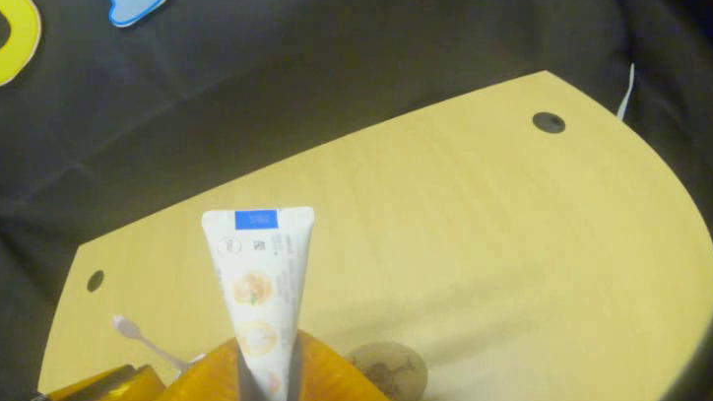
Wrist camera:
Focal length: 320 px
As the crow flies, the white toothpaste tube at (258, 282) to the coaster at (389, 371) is 21 centimetres.
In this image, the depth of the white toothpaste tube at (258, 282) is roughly 10 centimetres.
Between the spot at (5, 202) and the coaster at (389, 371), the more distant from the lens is the spot at (5, 202).
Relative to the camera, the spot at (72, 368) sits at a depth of 27 centimetres.
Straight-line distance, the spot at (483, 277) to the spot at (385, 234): 13 centimetres.
